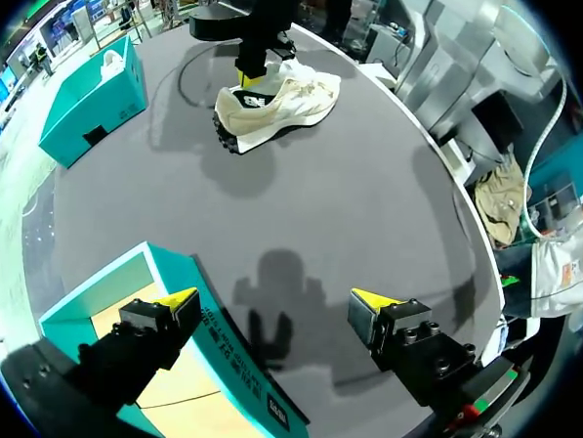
Between the point at [369, 223] and the point at [363, 58], which is nearer the lens?
A. the point at [369, 223]
B. the point at [363, 58]
A.

Is the point at [189, 328] nearer than 6 centimeters to the camera or not?
A. Yes
B. No
B.

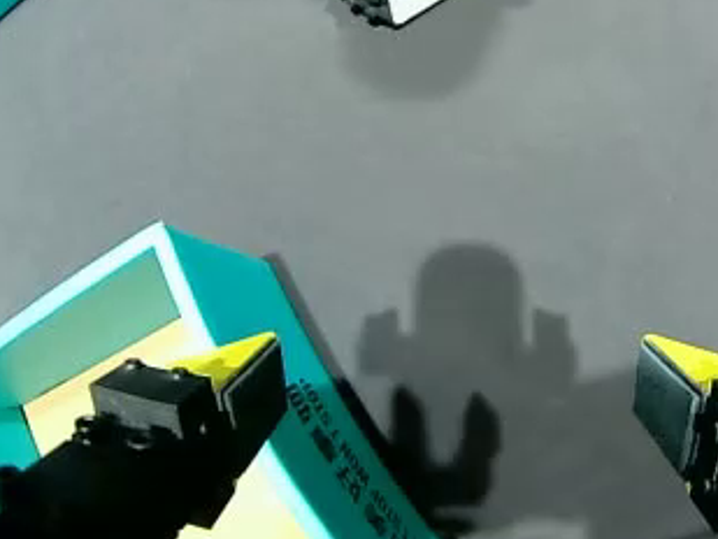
Is the point at [135, 312] nearer than 55 centimeters to the camera or not?
A. No
B. Yes
B.

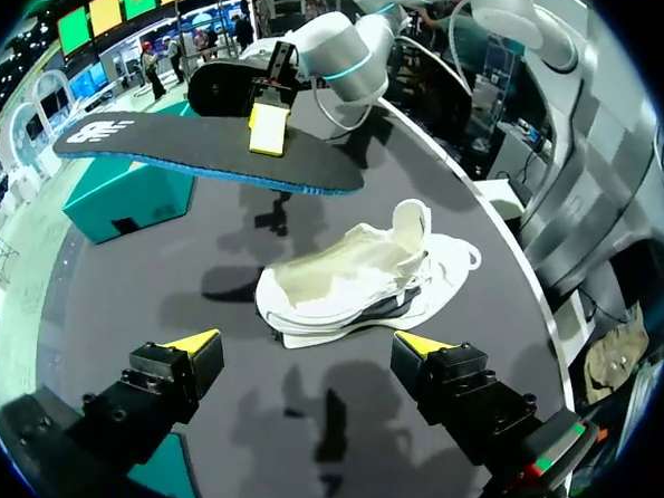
Is the point at [467, 168] nearer than 70 centimeters to the camera or not?
A. Yes
B. No
B.

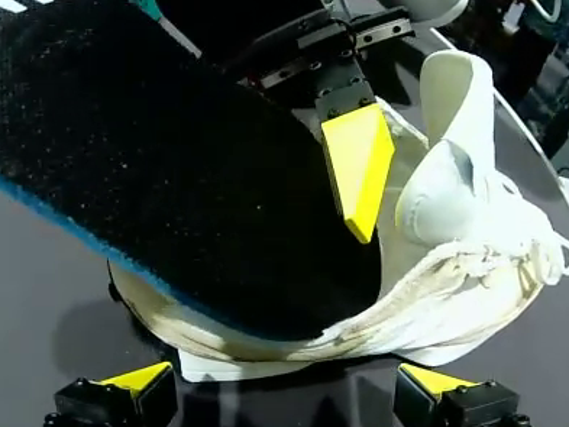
Is the point at [338, 390] nearer than 10 centimeters to the camera or not?
A. Yes
B. No
B.

